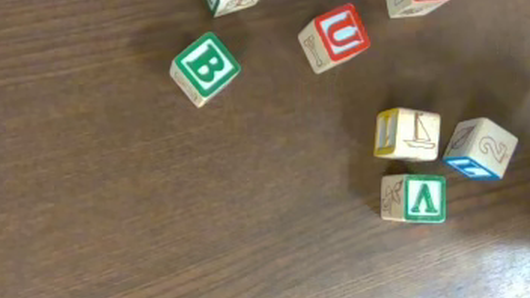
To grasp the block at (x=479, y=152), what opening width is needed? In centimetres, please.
About 4.0 centimetres.

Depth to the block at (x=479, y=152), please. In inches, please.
About 12.7 inches.

